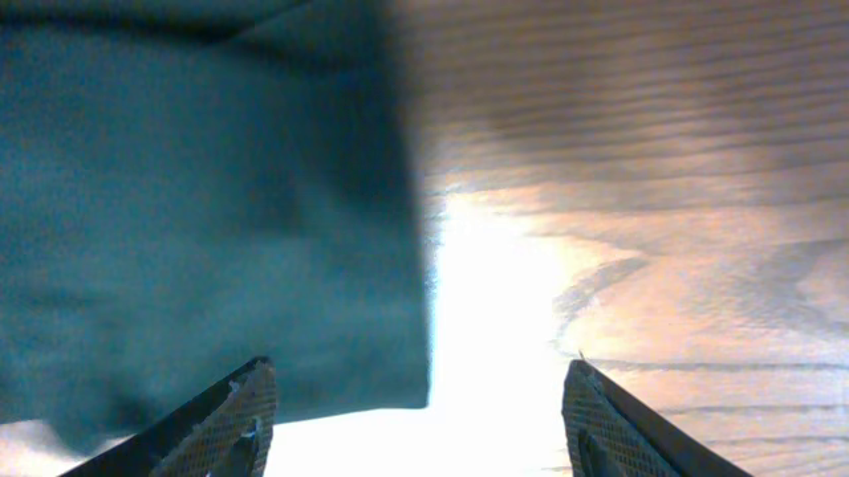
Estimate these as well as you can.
### Fingertips to the black fabric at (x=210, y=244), what's the distance? (in inches)
4.4

